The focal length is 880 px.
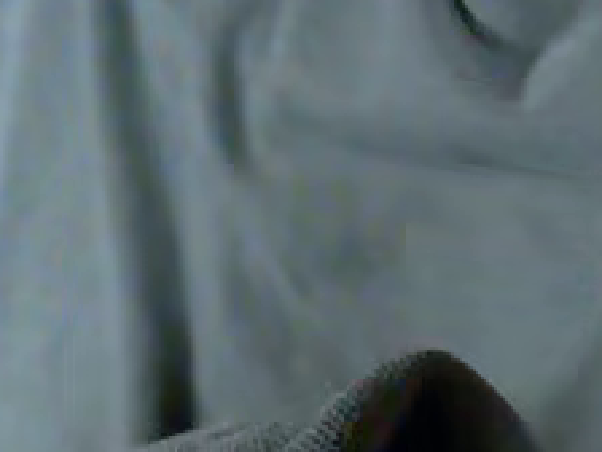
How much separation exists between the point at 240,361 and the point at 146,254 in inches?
1.84

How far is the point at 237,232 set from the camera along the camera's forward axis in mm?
241

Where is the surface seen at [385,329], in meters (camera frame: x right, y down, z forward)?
(0.021, 0.025, 0.209)

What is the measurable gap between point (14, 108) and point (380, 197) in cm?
14.9

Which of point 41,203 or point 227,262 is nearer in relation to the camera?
point 227,262

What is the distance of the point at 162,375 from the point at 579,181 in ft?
0.433

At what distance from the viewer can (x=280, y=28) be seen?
235 millimetres

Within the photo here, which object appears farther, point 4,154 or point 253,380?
point 4,154

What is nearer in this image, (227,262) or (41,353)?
(227,262)

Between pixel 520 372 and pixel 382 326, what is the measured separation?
37 mm

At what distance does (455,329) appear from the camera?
197 millimetres

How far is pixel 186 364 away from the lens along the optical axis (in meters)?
0.248

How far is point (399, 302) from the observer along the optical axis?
0.682ft

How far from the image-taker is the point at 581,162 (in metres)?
0.183

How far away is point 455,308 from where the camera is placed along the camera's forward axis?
19.8 cm

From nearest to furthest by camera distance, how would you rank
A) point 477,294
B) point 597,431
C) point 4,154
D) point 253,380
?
point 597,431 < point 477,294 < point 253,380 < point 4,154

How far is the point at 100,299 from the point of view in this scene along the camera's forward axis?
0.273 meters

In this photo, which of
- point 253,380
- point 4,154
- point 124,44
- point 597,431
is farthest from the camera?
point 4,154

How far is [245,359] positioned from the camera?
236 millimetres

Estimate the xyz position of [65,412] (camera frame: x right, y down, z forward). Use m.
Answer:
(-0.073, 0.059, 0.278)

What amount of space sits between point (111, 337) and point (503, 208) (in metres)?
0.131

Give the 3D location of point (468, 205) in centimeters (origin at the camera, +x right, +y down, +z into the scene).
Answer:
(3.9, -0.4, 19.9)

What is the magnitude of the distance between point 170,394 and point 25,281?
7.5 centimetres
